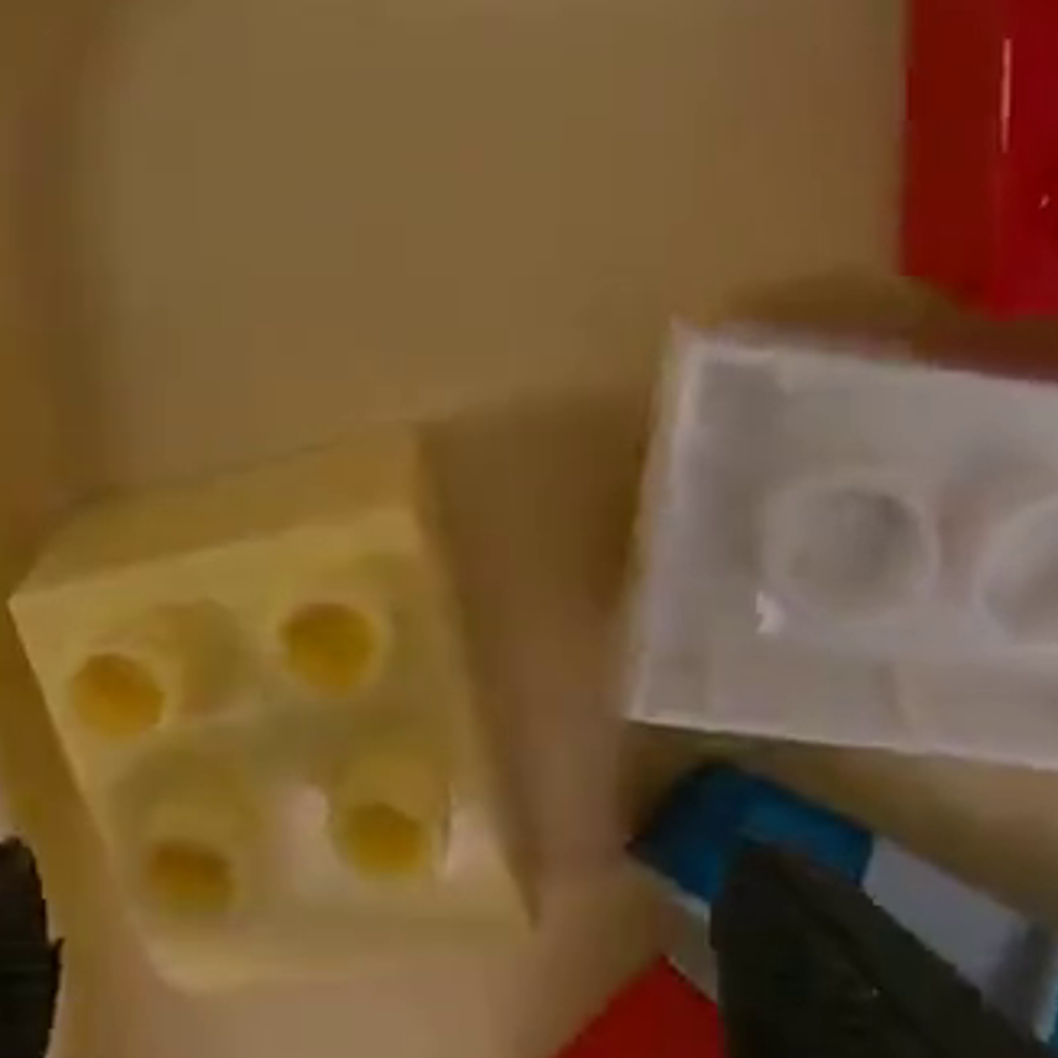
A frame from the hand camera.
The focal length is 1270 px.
The span of the pale yellow two-by-two block from edge to edge is 1.3 inches.
The tray has a depth from the camera of 4.0 inches.
